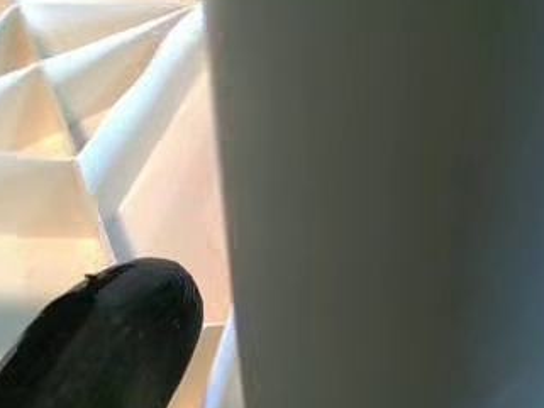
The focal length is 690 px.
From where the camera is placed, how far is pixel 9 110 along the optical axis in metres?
0.241

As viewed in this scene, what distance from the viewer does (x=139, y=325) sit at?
75 millimetres

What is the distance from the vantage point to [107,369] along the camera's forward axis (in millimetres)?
70

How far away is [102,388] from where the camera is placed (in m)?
0.069

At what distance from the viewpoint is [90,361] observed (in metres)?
0.069

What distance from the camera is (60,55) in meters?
0.280

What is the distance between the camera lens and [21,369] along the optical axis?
65mm

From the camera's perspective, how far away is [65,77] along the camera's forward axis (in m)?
0.259

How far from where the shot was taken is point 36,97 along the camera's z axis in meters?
0.248
